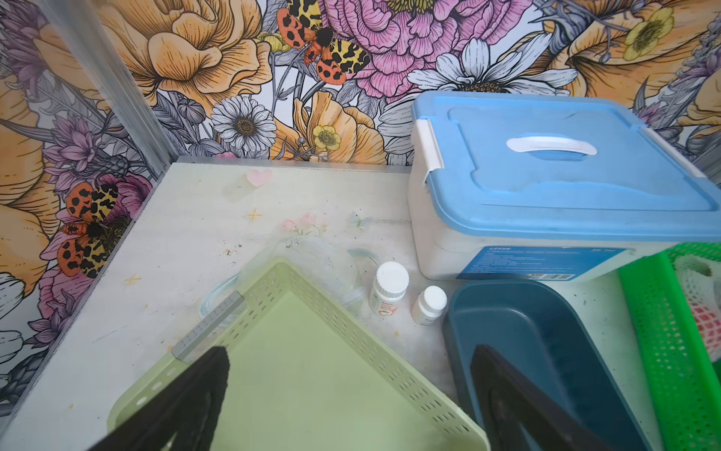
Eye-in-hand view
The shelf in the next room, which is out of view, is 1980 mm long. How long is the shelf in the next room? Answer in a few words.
1980 mm
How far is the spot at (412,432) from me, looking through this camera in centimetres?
29.0
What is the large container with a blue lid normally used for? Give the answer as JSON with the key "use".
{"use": "storing things"}
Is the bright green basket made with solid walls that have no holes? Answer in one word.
No
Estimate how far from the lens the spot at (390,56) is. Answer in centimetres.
42.0
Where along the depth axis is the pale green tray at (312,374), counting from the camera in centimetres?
31.8
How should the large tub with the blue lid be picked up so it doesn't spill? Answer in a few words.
Keep it level, supporting both sides
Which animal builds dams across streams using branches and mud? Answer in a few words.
The beaver
